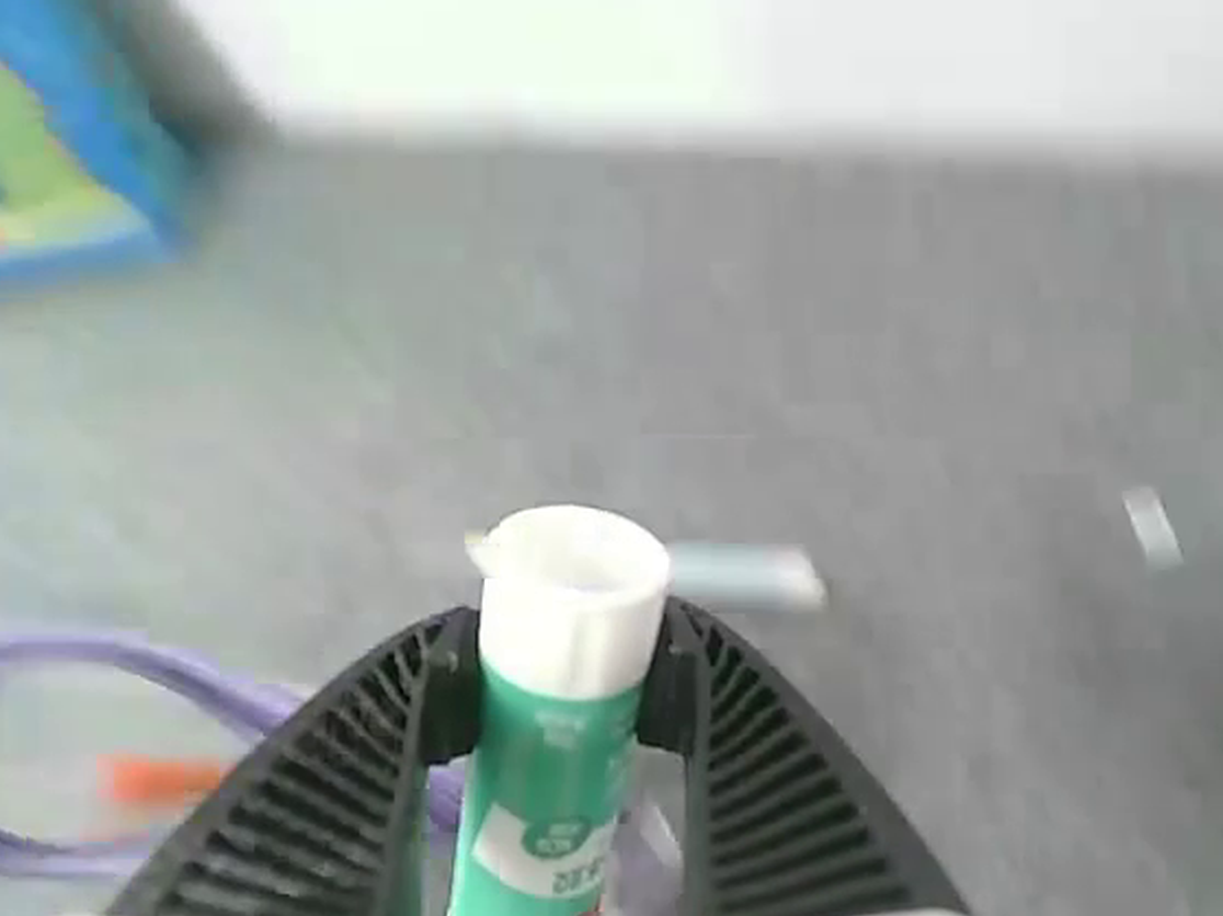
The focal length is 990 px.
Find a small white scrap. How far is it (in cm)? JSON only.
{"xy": [1151, 522], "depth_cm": 37.8}
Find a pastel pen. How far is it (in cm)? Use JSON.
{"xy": [737, 575], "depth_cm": 40.6}
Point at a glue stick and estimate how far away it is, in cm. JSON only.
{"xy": [551, 761], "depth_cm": 12.7}
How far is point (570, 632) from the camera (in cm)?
11.9
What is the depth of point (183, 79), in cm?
60.3
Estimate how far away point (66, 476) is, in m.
0.534
